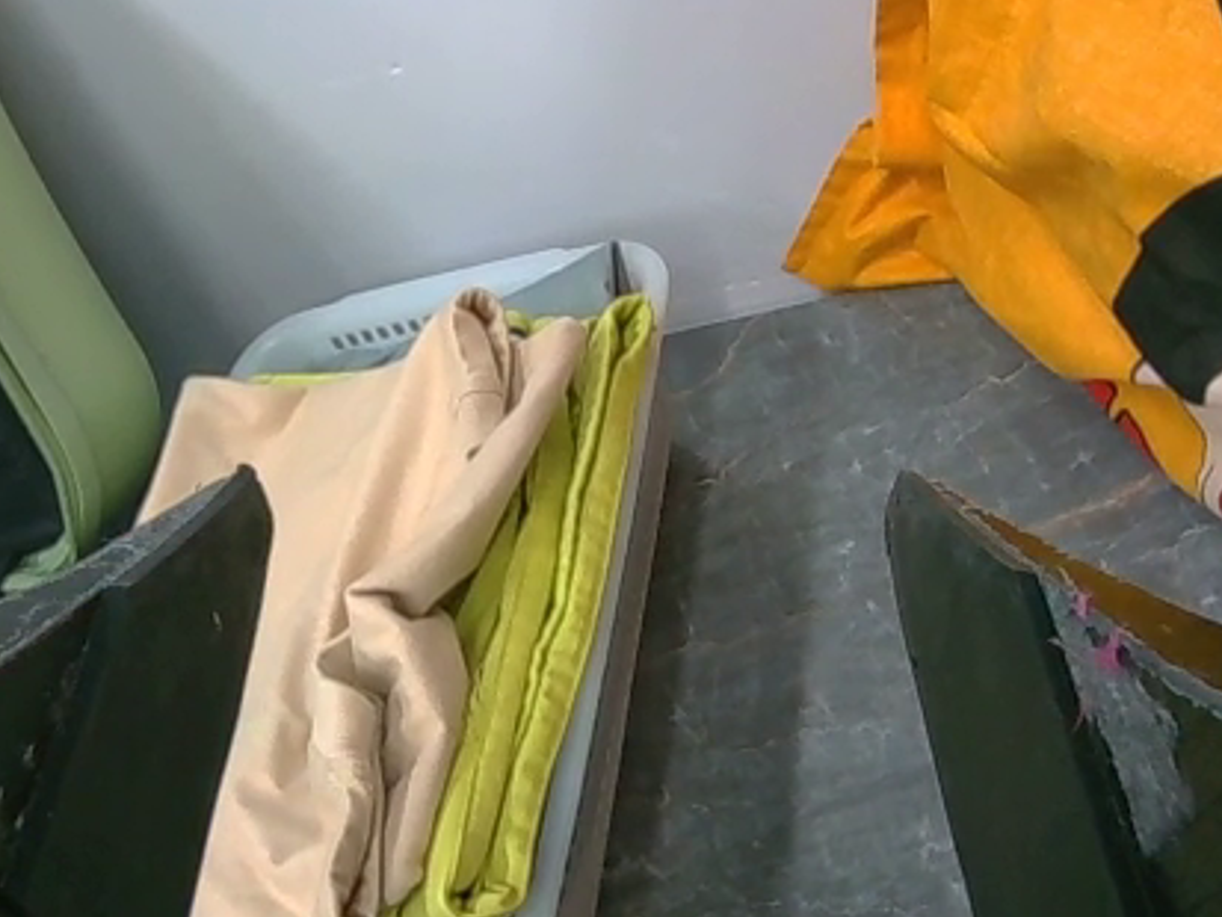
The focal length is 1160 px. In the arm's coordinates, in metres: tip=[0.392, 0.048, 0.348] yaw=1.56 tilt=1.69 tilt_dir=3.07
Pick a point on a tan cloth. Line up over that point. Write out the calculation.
Tan cloth: pixel (392, 468)
Going straight down, the gripper lands: below the image
Offset right in the image ≈ -0.174 m
Offset up in the image ≈ 0.225 m
Image right, in the arm's axes = (cos(yaw), sin(yaw)) = (cos(1.56), sin(1.56)) = (0.011, 1.000)
Image up, in the arm's axes = (-sin(yaw), cos(yaw)) = (-1.000, 0.011)
Move = offset right × image right + offset up × image up = -0.174 × (0.011, 1.000) + 0.225 × (-1.000, 0.011) = (-0.227, -0.172) m
New position = tip + move = (0.392, 0.048) + (-0.227, -0.172) = (0.165, -0.124) m
Distance to move = √((-0.227)² + (-0.172)²) = 0.285 m
Lined up before the move (within 0.02 m)? 0.285 ≥ 0.02, so no
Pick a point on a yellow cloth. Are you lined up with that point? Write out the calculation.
Yellow cloth: pixel (534, 596)
Going straight down, the gripper lands: below the image
Offset right in the image ≈ -0.116 m
Offset up in the image ≈ 0.156 m
Image right, in the arm's axes = (cos(yaw), sin(yaw)) = (cos(1.56), sin(1.56)) = (0.011, 1.000)
Image up, in the arm's axes = (-sin(yaw), cos(yaw)) = (-1.000, 0.011)
Move = offset right × image right + offset up × image up = -0.116 × (0.011, 1.000) + 0.156 × (-1.000, 0.011) = (-0.157, -0.114) m
New position = tip + move = (0.392, 0.048) + (-0.157, -0.114) = (0.235, -0.066) m
Distance to move = √((-0.157)² + (-0.114)²) = 0.194 m
Lined up (within 0.02 m)? 0.194 ≥ 0.02, so no
